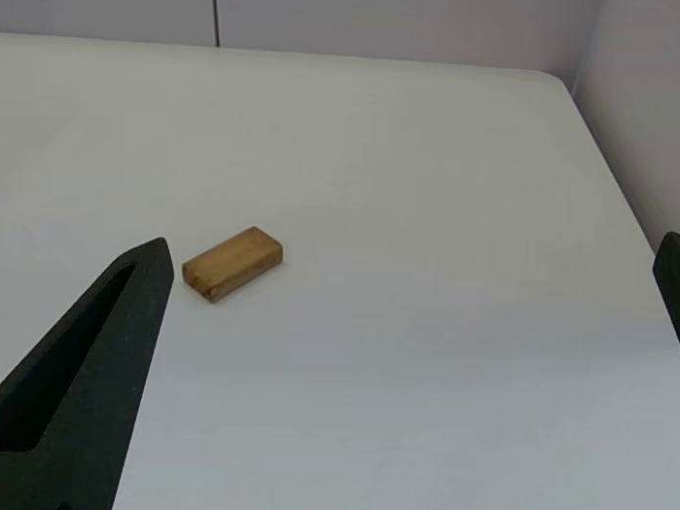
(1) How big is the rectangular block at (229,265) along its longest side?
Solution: 63 mm
